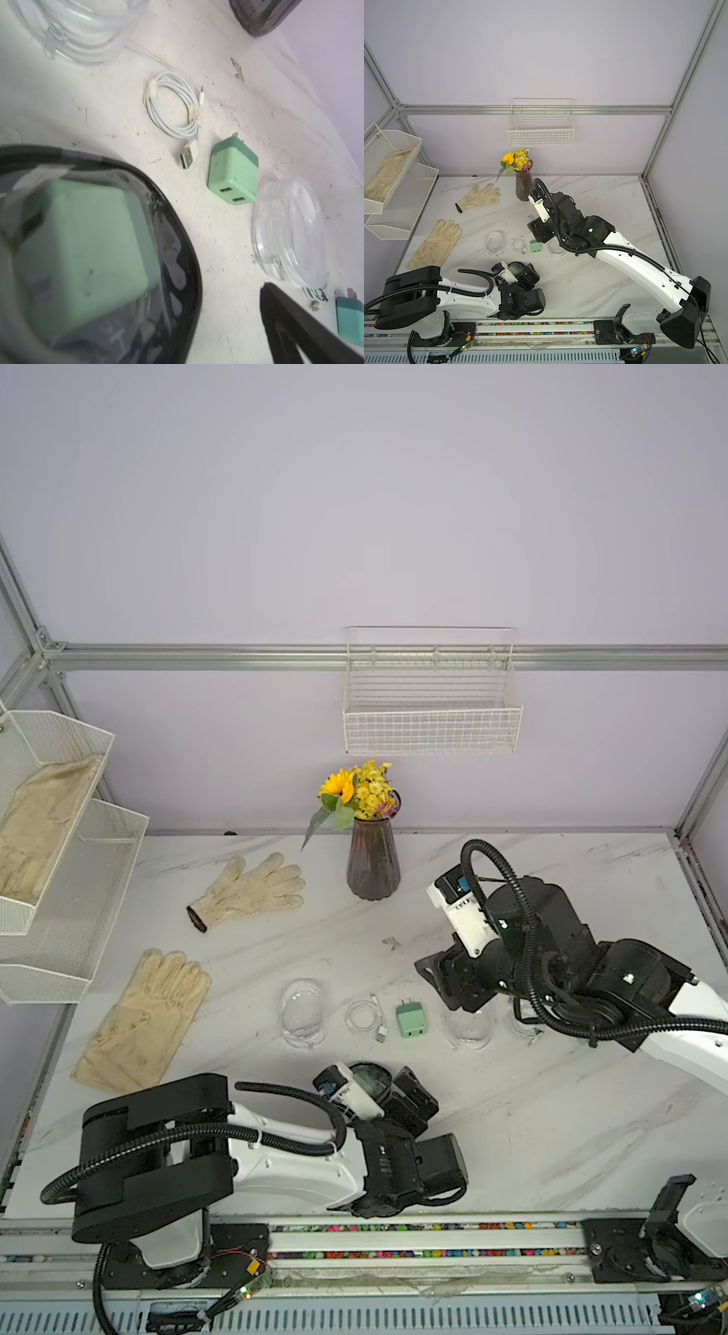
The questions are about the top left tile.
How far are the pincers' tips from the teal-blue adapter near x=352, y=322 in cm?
32.1
